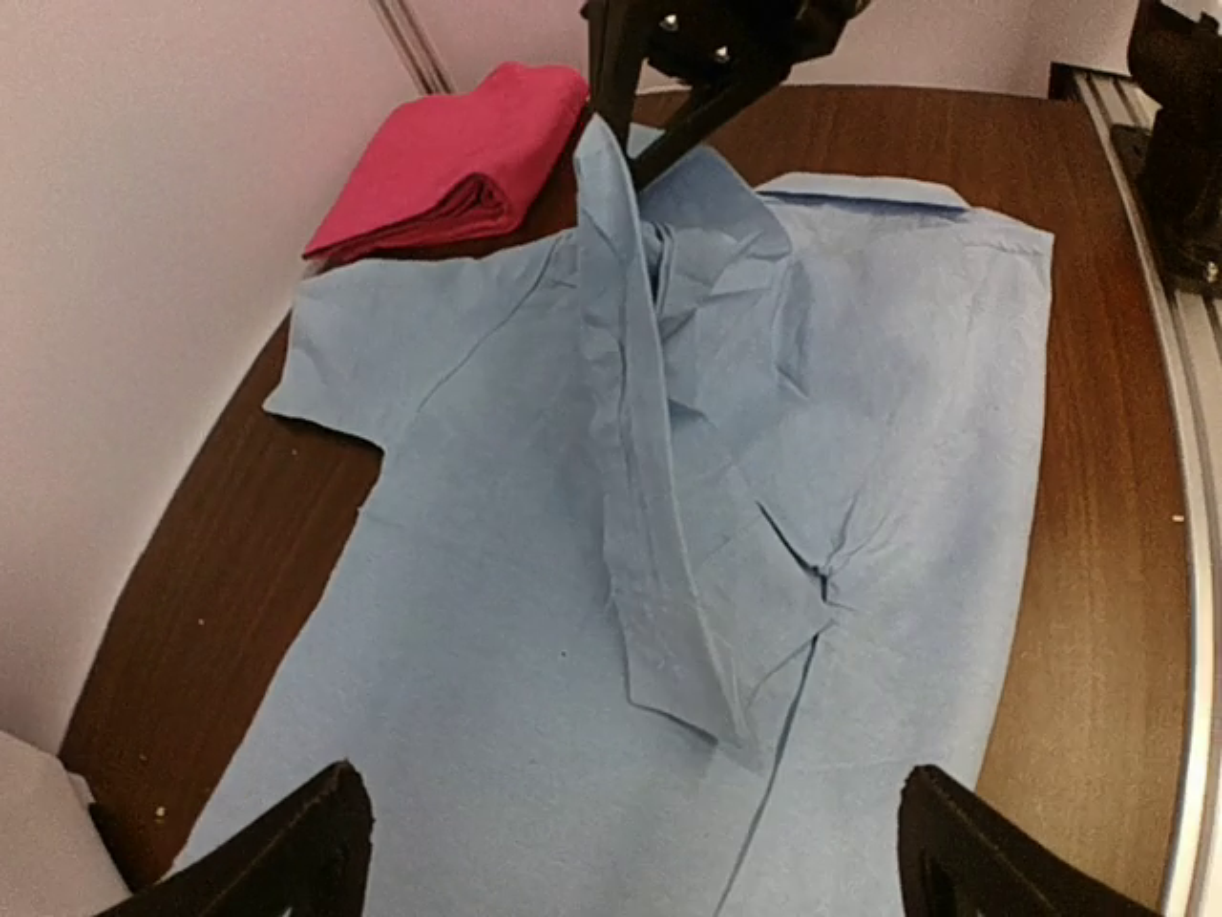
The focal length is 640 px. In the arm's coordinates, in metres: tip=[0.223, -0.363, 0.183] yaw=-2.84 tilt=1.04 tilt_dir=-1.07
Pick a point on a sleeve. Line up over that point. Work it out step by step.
Sleeve: at (384, 329)
Going straight down, the gripper lands at: (768, 831)
Gap right in the picture ≈ -0.229 m
Gap up in the picture ≈ 0.316 m
Picture right, in the arm's axes = (cos(yaw), sin(yaw)) = (cos(-2.84), sin(-2.84)) = (-0.955, -0.297)
Picture up, in the arm's axes = (-sin(yaw), cos(yaw)) = (0.297, -0.955)
Move = gap right × picture right + gap up × picture up = -0.229 × (-0.955, -0.297) + 0.316 × (0.297, -0.955) = (0.313, -0.234) m
Goal = tip + move = (0.223, -0.363) + (0.313, -0.234) = (0.536, -0.597) m
Length of the move = √(0.313² + (-0.234)²) = 0.391 m
Already lined up (within 0.02 m)? 0.391 ≥ 0.02, so no
